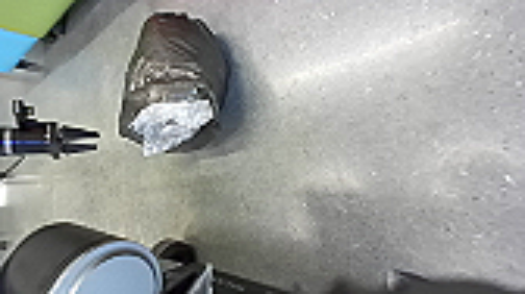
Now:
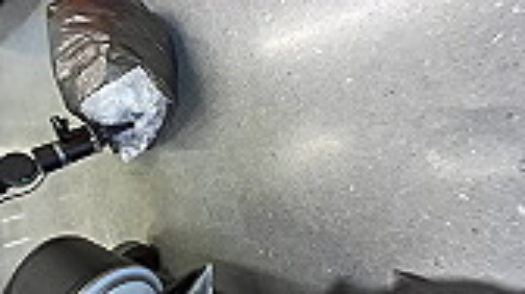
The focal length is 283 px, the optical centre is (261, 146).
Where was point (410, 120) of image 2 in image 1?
[418, 118]
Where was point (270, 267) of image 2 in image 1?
[302, 251]
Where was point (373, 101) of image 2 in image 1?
[388, 105]
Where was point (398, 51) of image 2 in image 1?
[406, 68]
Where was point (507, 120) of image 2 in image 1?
[490, 113]
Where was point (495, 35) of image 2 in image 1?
[476, 54]
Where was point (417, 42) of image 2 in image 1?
[419, 60]
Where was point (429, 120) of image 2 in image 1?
[432, 117]
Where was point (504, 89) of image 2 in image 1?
[486, 91]
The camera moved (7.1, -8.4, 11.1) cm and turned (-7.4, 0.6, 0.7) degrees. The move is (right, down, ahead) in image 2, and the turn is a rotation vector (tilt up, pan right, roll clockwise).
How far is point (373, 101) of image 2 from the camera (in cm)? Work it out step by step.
Match in image 1: (388, 105)
Lens distortion: small
Corrected for the turn = (388, 105) rotated by (7.4, -0.6, -0.7) degrees = (387, 65)
Parallax in y = 65 - 101 = -36 px
Pixels from centre = 65 - 146 = -81 px
Depth = (focal length * move down - pixels from centre * move ahead) / parallax = (283 * (-8.4) - (-81) * 11.1) / (-36) = (-2377.2 - (-899.1)) / (-36) = -1478.1 / (-36) = 41.1 cm
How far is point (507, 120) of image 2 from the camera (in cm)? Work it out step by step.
Match in image 1: (490, 113)
Lens distortion: small
Corrected for the turn = (490, 113) rotated by (7.4, -0.6, -0.7) degrees = (490, 73)
Parallax in y = 73 - 120 = -47 px
Pixels from centre = 73 - 146 = -73 px
Depth = (focal length * move down - pixels from centre * move ahead) / parallax = (283 * (-8.4) - (-73) * 11.1) / (-47) = (-2377.2 - (-810.3)) / (-47) = -1566.9 / (-47) = 33.3 cm
